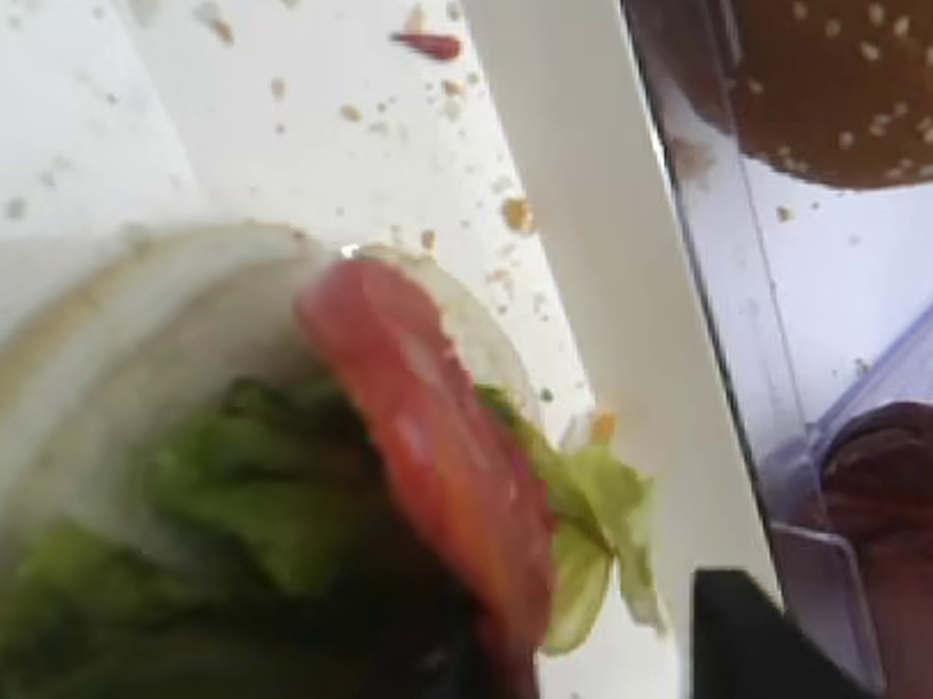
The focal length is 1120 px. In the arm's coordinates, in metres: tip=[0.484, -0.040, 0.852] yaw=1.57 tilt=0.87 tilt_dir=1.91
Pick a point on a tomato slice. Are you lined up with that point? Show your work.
Tomato slice: pixel (435, 467)
Going straight down, the gripper lands at: (284, 558)
Gap right in the picture ~ -0.020 m (measured parallel to the ground, though from here the point appears right of the landing spot)
Gap up in the picture ~ 0.022 m
Picture right, in the arm's axes = (cos(yaw), sin(yaw)) = (cos(1.57), sin(1.57)) = (0.001, 1.000)
Picture up, in the arm's axes = (-sin(yaw), cos(yaw)) = (-1.000, 0.001)
Move = gap right * picture right + gap up * picture up = -0.020 * (0.001, 1.000) + 0.022 * (-1.000, 0.001) = (-0.022, -0.020) m
Goal = tip + move = (0.484, -0.040) + (-0.022, -0.020) = (0.462, -0.060) m
Length of the move = sqrt((-0.022)**2 + (-0.020)**2) = 0.030 m
Lined up (within 0.02 m)? 0.030 >= 0.02, so no
